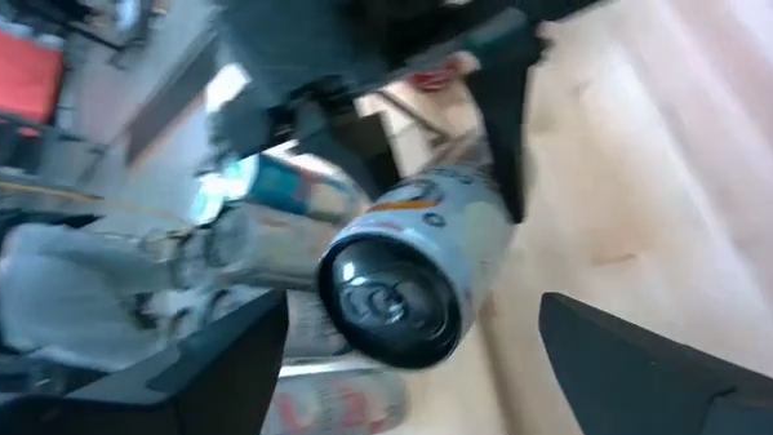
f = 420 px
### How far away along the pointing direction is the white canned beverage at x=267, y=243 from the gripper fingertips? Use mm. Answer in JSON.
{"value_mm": 214}

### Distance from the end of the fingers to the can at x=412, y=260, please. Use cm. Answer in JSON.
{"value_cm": 2.7}

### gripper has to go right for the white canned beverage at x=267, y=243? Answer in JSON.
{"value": false}

